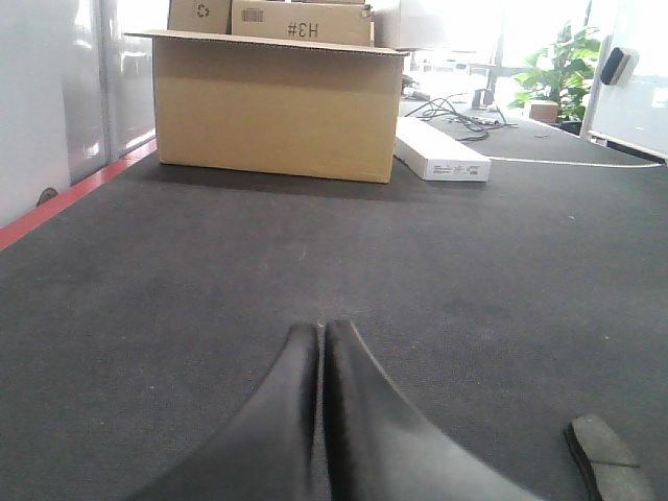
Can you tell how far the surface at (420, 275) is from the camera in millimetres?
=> Approximately 609 millimeters
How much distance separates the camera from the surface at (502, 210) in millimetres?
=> Approximately 889 millimeters
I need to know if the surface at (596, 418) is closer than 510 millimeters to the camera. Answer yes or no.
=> Yes
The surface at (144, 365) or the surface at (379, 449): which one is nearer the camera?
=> The surface at (379, 449)
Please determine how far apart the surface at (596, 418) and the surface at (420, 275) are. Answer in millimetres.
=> Approximately 265 millimeters
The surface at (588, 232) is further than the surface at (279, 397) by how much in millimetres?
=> Approximately 723 millimeters
